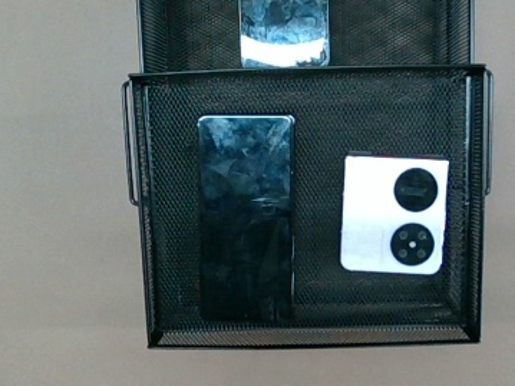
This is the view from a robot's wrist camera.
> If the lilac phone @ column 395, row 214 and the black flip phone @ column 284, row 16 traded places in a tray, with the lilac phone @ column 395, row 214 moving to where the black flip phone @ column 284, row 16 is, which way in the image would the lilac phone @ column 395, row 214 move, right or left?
left
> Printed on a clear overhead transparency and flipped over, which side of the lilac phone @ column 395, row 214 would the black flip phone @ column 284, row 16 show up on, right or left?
right
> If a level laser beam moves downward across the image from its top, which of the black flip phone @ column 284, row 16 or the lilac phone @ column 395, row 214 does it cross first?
the black flip phone
